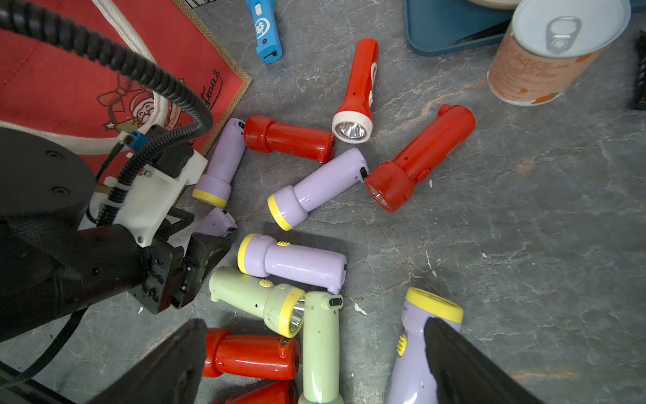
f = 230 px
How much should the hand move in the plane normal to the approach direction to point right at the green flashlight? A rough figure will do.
Right 0cm and down 12cm

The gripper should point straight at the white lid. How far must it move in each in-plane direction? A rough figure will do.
Right 19cm and up 11cm

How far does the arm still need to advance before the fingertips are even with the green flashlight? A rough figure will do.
7cm

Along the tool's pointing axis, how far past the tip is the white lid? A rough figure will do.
16cm

